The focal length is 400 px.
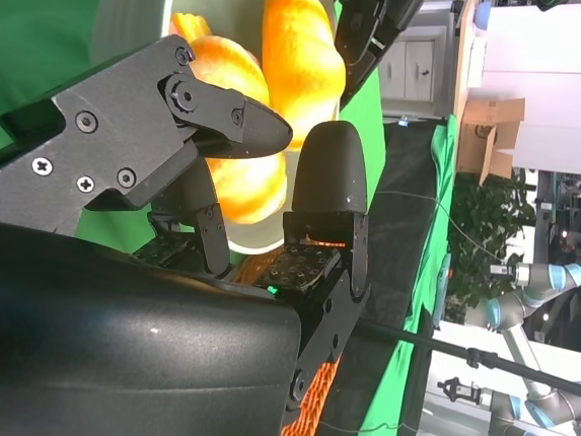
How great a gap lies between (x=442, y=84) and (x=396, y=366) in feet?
5.149

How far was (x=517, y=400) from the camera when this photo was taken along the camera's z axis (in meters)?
1.285

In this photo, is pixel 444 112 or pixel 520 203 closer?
pixel 444 112

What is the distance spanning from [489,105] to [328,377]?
6.811 ft

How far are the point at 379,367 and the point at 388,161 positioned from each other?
61.2 cm

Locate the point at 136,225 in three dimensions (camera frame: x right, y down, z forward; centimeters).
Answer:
(-10.9, 0.5, 28.2)

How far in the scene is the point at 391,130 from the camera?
1.269m

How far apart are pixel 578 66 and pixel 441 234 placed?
1307mm

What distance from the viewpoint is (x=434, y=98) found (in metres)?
2.044

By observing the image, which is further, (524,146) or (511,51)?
(524,146)

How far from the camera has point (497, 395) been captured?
4.269 feet

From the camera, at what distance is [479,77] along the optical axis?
1983 mm

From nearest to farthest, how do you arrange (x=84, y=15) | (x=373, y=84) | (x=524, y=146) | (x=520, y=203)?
1. (x=84, y=15)
2. (x=373, y=84)
3. (x=524, y=146)
4. (x=520, y=203)

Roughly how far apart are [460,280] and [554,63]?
8.017 feet

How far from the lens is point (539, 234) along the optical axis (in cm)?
445.8

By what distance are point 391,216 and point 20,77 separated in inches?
38.73

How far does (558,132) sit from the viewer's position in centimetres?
213.3

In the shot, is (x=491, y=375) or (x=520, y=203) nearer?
(x=491, y=375)

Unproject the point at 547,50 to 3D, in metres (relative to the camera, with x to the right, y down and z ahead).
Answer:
(1.250, -0.819, 1.861)

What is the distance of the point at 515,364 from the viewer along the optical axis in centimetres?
80.9

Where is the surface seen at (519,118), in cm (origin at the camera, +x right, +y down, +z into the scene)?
(119.3, -52.1, 199.6)

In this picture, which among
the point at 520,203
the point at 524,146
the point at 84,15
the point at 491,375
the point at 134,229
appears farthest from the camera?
the point at 520,203

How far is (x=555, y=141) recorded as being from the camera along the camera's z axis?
85.84 inches
